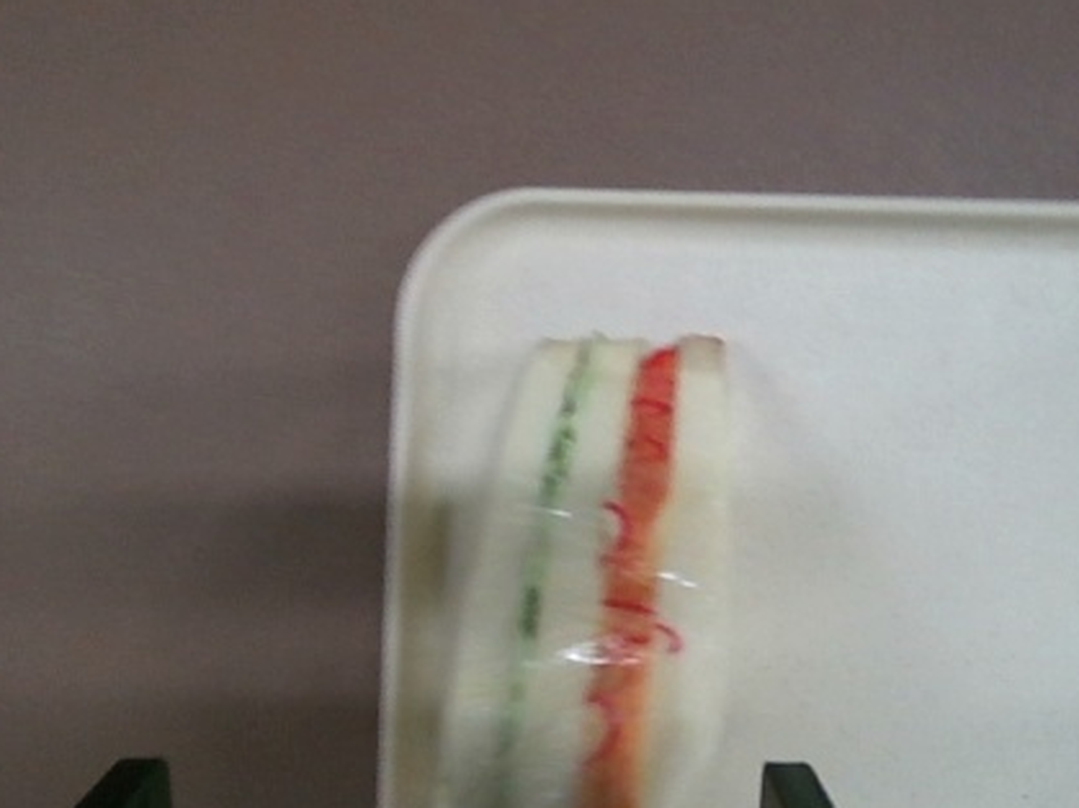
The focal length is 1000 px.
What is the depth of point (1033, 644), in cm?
24.9
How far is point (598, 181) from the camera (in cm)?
25.9
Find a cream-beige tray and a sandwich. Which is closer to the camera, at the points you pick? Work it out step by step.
Cream-beige tray: at (1057, 495), depth ≈ 24.6 cm
Sandwich: at (578, 649), depth ≈ 22.2 cm
Compare the depths: 22.2 < 24.6
Answer: sandwich
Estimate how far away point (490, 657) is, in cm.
22.8
